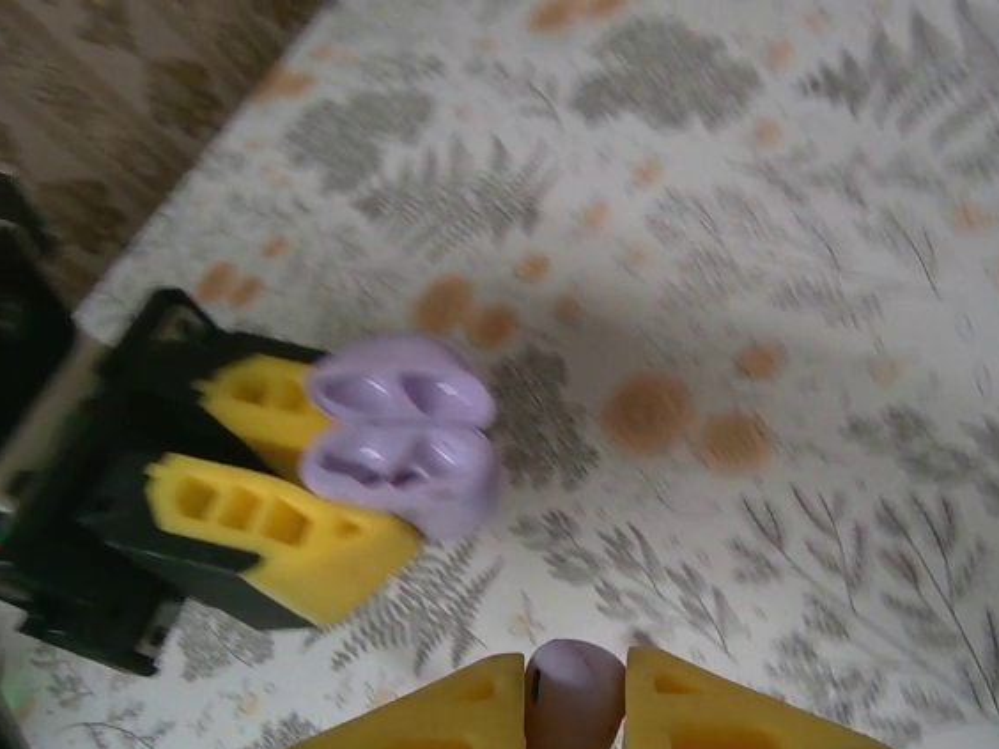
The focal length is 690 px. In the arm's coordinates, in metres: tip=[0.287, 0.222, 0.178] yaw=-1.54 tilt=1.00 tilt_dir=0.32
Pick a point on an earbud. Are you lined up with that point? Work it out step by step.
Earbud: at (576, 680)
Spot straight below the gripper: (571, 687)
Gap right in the image ≈ 0.003 m
Gap up in the image ≈ 0.000 m
Image right, in the arm's axes = (cos(yaw), sin(yaw)) = (cos(-1.54), sin(-1.54)) = (0.031, -1.000)
Image up, in the arm's axes = (-sin(yaw), cos(yaw)) = (1.000, 0.031)
Move = gap right * image right + gap up * image up = 0.003 * (0.031, -1.000) + 0.000 * (1.000, 0.031) = (0.000, -0.003) m
Target = tip + move = (0.287, 0.222) + (0.000, -0.003) = (0.287, 0.219) m
Distance to move = sqrt(0.000^2 + (-0.003)^2) = 0.003 m
Lined up (within 0.02 m)? 0.003 < 0.02, so yes
